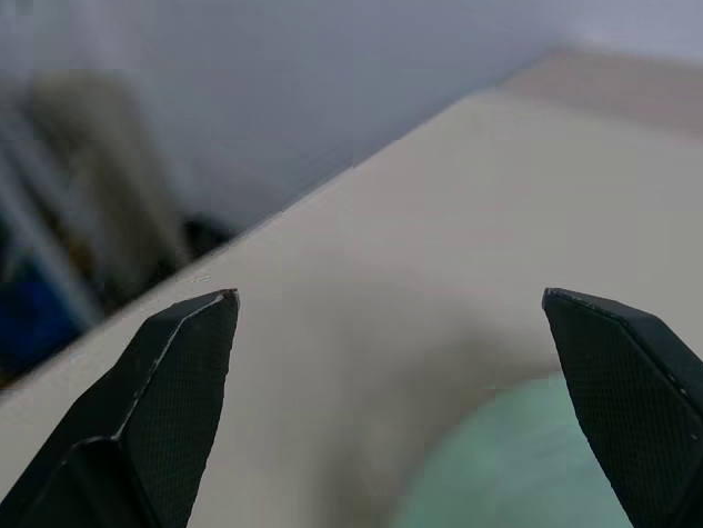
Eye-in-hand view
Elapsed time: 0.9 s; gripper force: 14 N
Operator: how about pixel [164, 456], is it farther than 0.03 meters from the camera
Robot: yes
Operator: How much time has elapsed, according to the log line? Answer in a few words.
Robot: 0.9 s
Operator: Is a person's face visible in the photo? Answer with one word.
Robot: No
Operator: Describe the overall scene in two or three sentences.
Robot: Two dark gripper fingers reach in from the lower left and lower right over a pale, plain surface. A rounded pale green object is partly visible at the bottom, between the fingers and partly behind the right one. Beyond the surface's edge are a bluish-grey backdrop and some blurry clutter on the left.
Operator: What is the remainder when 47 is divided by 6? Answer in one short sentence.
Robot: The remainder is 5.
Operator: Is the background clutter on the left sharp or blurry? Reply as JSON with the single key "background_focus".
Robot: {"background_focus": "blurry"}
Operator: Where along the depth axis is the green plate at [509, 466], counting from the camera in metres?
Robot: 0.145
